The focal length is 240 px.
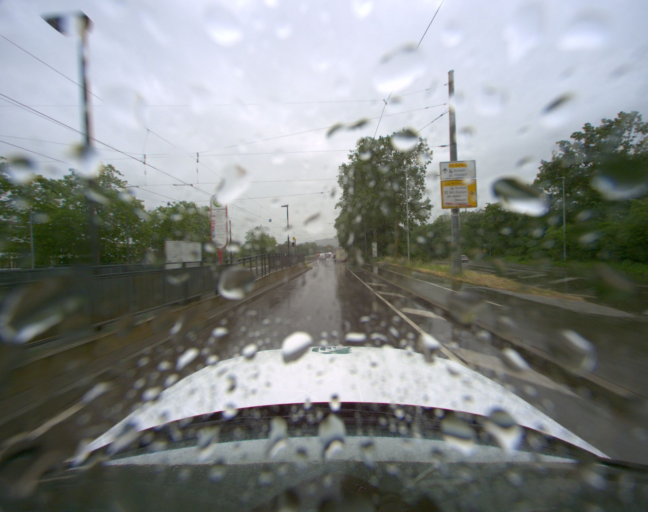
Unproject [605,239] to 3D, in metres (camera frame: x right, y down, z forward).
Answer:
(22.19, -1.20, 19.44)

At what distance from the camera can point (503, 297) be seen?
12.7 m

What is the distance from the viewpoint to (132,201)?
33278 millimetres

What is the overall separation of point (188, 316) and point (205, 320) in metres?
0.44

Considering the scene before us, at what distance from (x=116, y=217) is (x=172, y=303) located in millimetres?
33063

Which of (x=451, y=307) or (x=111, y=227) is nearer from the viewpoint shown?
(x=451, y=307)

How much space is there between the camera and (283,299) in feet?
27.2

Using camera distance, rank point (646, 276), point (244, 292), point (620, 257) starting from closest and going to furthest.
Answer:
1. point (244, 292)
2. point (646, 276)
3. point (620, 257)

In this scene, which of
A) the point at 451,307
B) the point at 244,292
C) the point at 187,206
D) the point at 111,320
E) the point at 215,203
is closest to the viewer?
the point at 111,320

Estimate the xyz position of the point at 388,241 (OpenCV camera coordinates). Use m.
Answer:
(9.58, -2.05, 38.78)

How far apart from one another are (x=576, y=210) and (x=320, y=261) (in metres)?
46.2

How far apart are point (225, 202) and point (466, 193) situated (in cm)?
1256

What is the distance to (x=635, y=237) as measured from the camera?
627 inches

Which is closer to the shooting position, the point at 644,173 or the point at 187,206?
the point at 644,173

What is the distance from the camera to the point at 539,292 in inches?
343

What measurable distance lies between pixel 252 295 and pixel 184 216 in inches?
1608

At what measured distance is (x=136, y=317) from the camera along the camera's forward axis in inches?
163

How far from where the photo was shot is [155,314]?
4.55 metres

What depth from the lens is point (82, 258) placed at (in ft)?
114

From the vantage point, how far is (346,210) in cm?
5350

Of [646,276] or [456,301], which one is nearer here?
[456,301]

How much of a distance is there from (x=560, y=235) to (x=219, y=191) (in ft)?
107

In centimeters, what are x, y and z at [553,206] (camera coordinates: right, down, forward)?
(3025, -633, 3265)
